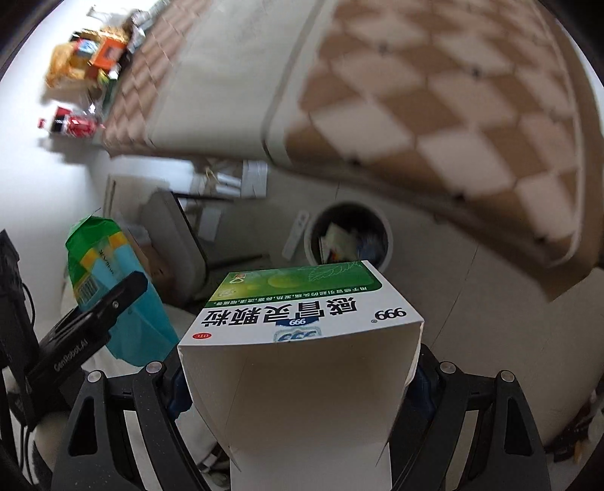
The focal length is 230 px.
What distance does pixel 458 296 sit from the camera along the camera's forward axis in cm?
68.1

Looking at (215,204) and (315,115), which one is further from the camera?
(215,204)

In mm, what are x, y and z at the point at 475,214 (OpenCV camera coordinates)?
(124, -29, 127)

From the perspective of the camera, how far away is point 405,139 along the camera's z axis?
134 millimetres

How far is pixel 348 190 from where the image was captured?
82.2cm

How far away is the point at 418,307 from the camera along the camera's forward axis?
752 millimetres

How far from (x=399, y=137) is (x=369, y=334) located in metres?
0.135

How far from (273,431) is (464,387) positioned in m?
0.077

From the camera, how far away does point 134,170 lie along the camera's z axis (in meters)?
0.735

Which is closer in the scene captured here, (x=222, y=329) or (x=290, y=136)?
(x=222, y=329)

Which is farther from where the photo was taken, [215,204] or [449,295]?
[215,204]

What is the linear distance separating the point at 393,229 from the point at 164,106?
2.476ft

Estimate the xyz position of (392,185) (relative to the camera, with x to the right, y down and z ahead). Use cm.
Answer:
(6.8, -5.1, 15.5)

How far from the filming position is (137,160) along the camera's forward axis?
0.725m

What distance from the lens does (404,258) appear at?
76.0cm

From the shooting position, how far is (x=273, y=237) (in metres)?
0.972

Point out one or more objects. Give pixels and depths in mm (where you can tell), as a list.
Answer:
- red can [77, 125]
- round trash bin [349, 215]: 726 mm

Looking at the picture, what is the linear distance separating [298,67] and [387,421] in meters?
0.254
